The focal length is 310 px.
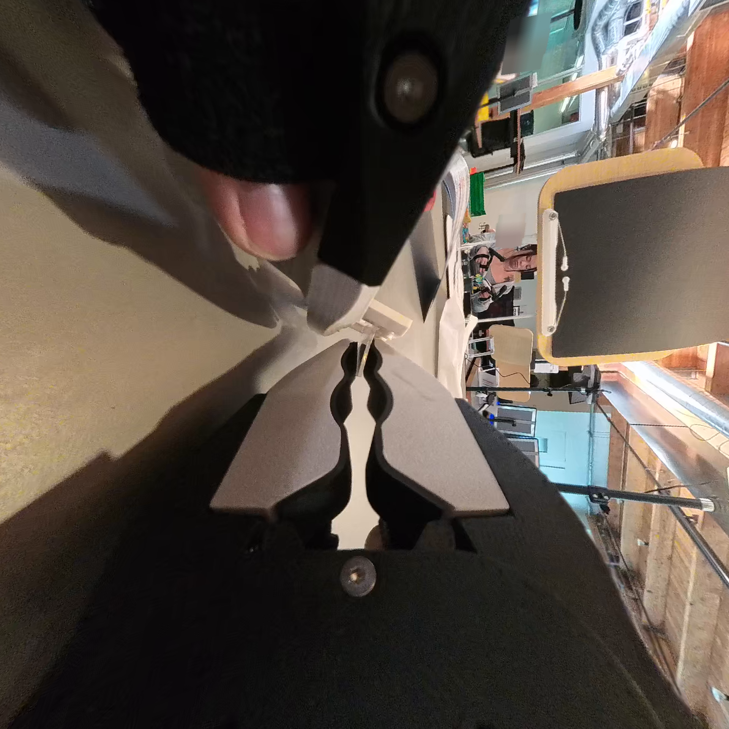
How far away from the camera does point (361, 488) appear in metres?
0.193

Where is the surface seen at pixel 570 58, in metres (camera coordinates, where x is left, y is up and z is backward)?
(-3.296, 4.910, -4.904)

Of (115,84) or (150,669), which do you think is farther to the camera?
(115,84)

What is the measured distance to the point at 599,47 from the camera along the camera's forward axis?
5.000 metres

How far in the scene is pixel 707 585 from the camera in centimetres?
396.0

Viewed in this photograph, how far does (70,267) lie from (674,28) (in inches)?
228.46

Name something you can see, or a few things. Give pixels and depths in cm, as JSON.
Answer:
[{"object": "wood-rimmed black chair", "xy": [631, 260], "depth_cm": 51.7}, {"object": "plate", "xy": [388, 321], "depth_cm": 11.3}]

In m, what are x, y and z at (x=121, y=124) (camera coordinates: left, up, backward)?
(0.059, 0.059, -0.075)

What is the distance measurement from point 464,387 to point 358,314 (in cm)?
62.2

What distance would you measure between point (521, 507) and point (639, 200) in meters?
0.666

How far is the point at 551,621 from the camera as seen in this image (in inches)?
1.77

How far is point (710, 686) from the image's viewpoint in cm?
409.1

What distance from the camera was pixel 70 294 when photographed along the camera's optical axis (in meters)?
0.065

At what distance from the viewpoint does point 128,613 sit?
0.160ft

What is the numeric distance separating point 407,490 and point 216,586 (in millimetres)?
39

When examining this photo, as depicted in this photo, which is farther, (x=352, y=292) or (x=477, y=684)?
(x=352, y=292)

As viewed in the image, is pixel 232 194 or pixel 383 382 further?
pixel 383 382

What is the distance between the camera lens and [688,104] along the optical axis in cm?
372.4
